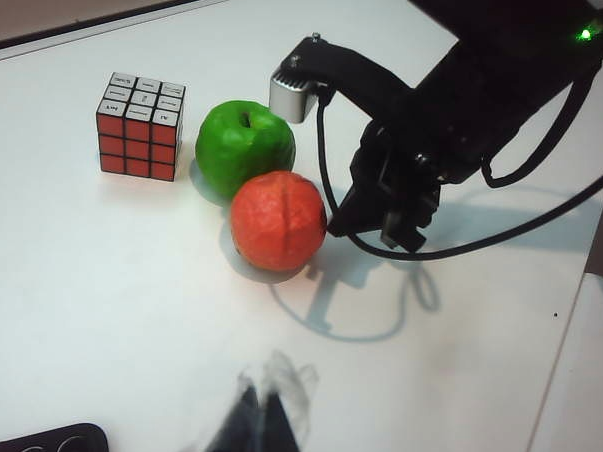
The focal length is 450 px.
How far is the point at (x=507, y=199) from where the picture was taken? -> I'd say 0.487 meters.
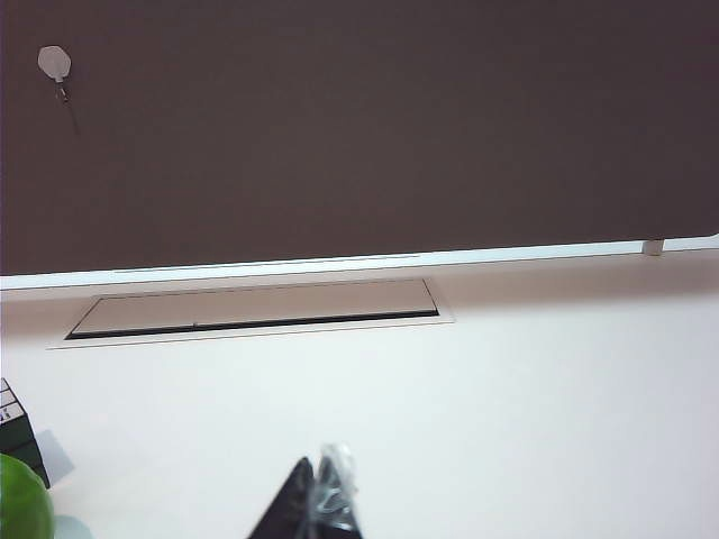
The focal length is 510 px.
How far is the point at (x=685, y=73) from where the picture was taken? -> I'd say 0.575 meters.
